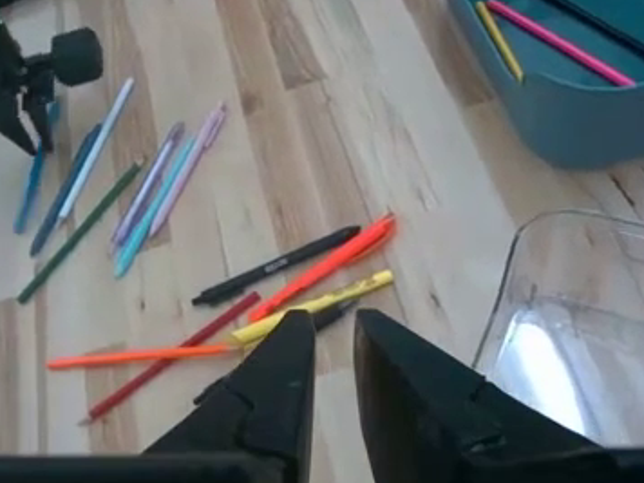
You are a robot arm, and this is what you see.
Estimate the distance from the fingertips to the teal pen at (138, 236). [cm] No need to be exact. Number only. 42
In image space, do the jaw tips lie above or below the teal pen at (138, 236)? below
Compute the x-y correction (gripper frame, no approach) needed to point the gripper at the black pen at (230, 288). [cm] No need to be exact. left by 5; down by 15
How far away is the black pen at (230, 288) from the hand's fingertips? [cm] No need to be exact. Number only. 36
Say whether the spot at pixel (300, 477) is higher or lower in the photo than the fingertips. lower
